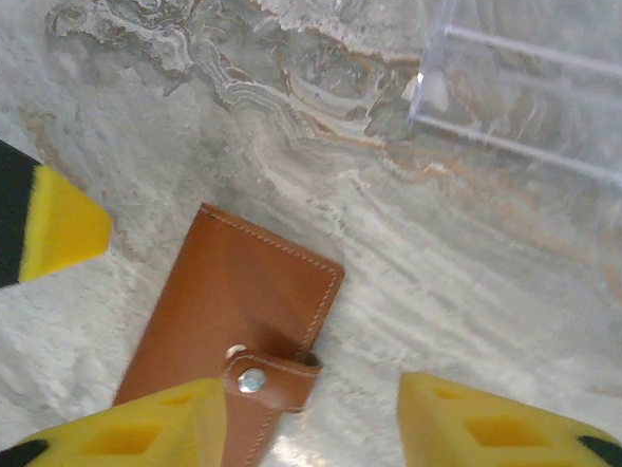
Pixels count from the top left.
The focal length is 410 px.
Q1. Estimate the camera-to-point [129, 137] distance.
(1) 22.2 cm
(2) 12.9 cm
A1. (1)

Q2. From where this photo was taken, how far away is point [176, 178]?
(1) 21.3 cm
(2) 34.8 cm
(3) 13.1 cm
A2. (1)

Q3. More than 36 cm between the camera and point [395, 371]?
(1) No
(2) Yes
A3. (1)

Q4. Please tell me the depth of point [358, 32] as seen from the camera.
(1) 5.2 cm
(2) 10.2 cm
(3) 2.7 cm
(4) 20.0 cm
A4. (4)

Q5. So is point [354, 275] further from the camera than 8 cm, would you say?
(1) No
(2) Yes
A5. (2)

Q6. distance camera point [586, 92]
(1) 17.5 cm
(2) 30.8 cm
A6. (1)

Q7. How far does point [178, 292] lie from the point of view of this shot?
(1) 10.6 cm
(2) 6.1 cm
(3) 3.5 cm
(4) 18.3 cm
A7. (4)

